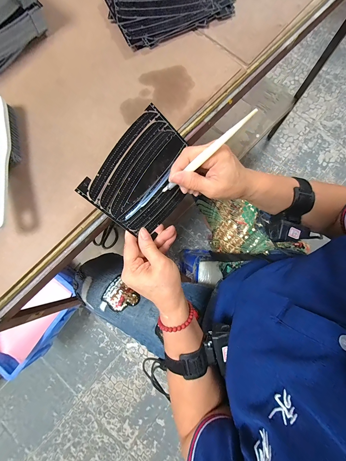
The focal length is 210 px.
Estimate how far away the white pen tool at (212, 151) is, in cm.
25.1
